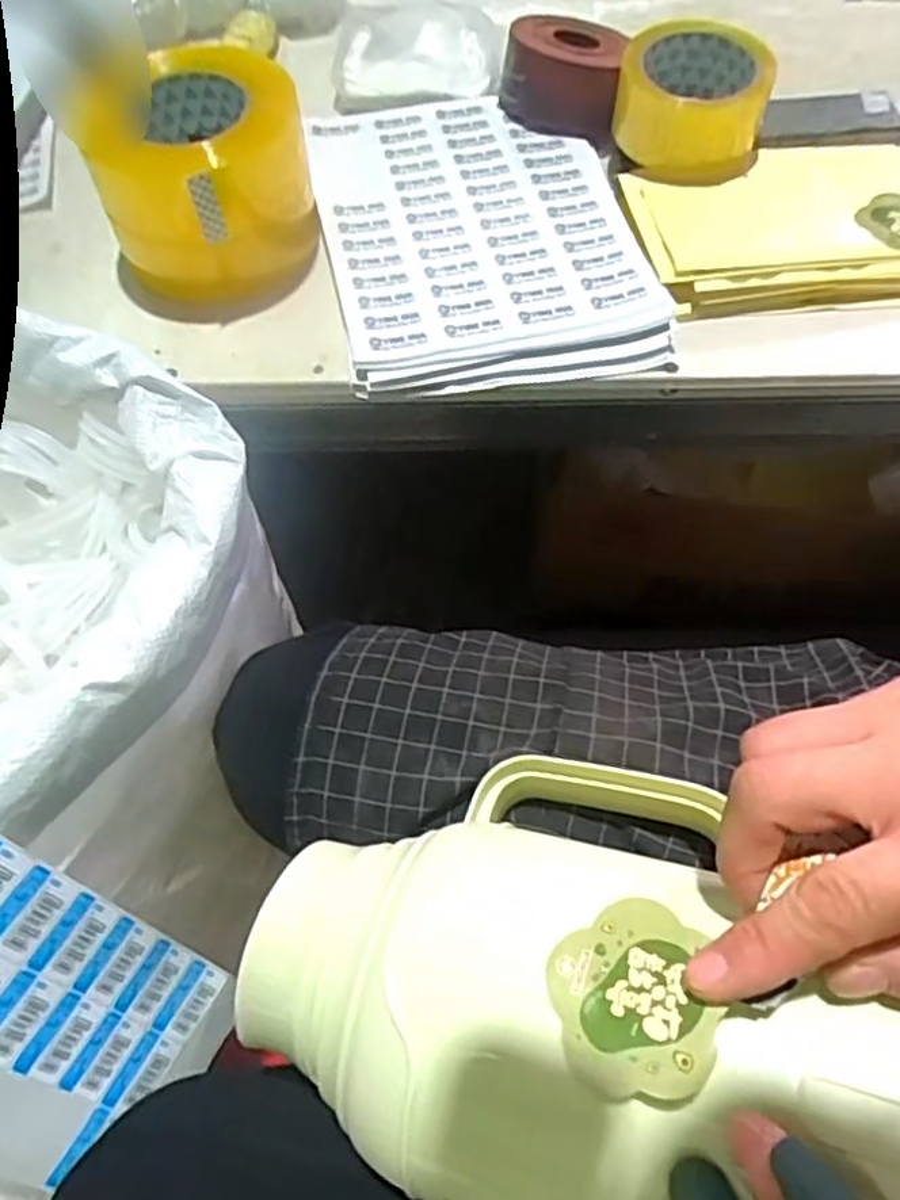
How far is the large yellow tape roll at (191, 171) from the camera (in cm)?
53.0
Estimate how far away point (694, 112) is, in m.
0.536
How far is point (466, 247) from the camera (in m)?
0.550
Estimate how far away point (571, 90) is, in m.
0.580
